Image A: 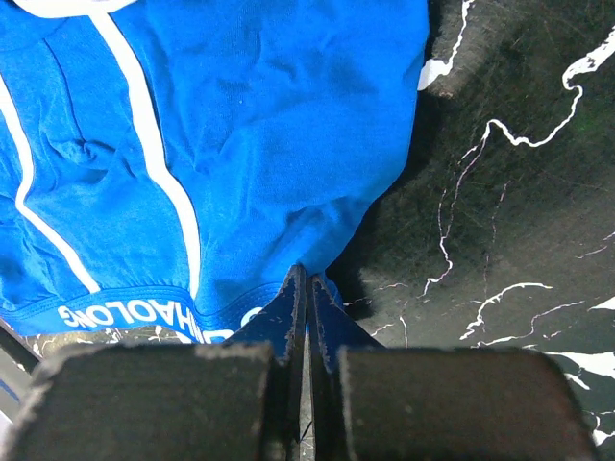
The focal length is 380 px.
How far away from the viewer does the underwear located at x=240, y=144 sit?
5.2 inches.

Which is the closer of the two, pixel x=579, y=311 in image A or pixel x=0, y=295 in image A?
Pixel x=579, y=311 in image A.

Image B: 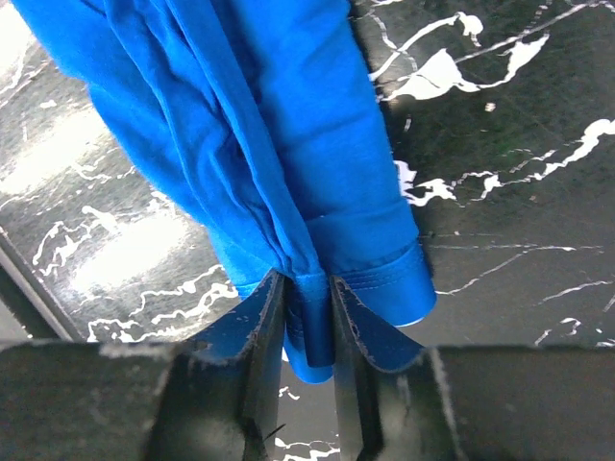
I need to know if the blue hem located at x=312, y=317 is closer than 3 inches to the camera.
No.

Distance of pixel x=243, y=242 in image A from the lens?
5.7 inches.

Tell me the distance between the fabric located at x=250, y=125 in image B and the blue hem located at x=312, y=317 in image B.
2.6 inches.

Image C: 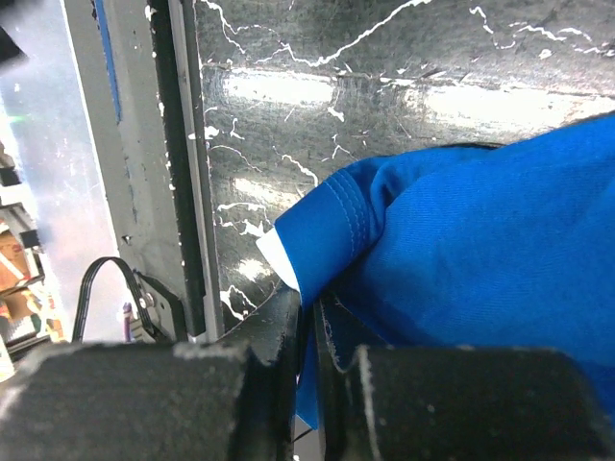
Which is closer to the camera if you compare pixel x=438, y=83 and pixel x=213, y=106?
Pixel x=438, y=83.

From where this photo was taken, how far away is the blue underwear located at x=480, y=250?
4.1 inches.

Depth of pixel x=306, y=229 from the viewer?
4.4 inches.

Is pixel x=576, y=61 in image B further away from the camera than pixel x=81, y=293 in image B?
No.

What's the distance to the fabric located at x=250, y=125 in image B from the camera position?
4.6 inches.

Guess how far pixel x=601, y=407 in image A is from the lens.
1.2 inches.

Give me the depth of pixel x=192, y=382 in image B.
1.7 inches.

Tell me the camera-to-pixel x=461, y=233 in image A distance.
5.3 inches.

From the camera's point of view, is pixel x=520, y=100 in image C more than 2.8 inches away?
Yes.

